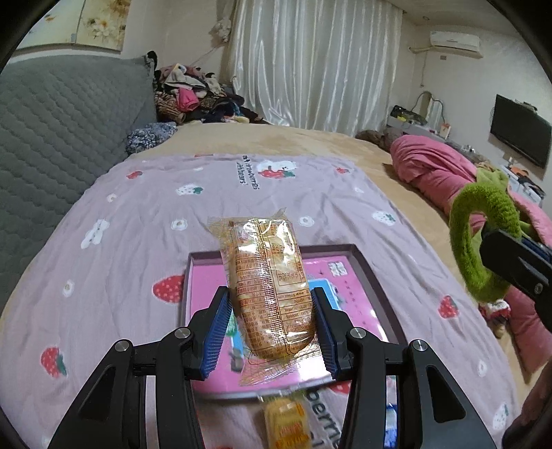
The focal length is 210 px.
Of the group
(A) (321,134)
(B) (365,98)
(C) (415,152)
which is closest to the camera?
(C) (415,152)

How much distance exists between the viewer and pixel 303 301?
0.106 m

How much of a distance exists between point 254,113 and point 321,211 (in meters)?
1.762

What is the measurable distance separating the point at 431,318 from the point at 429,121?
3602 millimetres

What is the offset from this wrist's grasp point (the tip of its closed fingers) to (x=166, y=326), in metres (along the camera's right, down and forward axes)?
(-0.151, 0.094, 0.127)

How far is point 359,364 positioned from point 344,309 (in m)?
0.276

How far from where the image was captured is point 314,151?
94.1 cm

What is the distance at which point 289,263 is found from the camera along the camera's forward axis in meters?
0.116

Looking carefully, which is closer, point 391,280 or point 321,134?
point 391,280

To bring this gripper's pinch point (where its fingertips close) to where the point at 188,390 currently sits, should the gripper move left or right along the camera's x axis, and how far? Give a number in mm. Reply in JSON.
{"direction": "left", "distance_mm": 26}

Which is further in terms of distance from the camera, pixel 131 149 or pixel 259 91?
pixel 259 91

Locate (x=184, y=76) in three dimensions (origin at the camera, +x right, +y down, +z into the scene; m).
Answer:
(-0.727, -1.314, 1.272)

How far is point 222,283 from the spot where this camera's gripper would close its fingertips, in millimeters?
218

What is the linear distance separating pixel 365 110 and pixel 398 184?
226.1 centimetres

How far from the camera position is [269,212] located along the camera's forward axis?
47.6 centimetres

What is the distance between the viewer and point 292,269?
115mm

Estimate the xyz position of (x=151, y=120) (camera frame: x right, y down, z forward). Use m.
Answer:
(-0.810, -0.778, 1.099)

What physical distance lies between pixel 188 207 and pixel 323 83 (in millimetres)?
2466

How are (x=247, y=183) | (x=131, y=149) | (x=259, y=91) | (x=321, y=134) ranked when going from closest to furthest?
(x=247, y=183) < (x=131, y=149) < (x=321, y=134) < (x=259, y=91)

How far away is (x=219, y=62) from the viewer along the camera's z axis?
5.654 ft

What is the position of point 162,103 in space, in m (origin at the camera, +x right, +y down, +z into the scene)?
(-0.811, -0.978, 1.183)

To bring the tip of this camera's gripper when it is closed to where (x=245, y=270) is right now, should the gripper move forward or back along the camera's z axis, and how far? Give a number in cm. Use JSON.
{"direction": "back", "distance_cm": 2.1}

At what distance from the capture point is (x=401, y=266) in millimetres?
394

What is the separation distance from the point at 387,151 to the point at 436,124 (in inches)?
97.37

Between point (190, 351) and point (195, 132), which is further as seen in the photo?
point (195, 132)

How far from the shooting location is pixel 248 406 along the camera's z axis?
194 mm

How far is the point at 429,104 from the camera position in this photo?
7.246ft
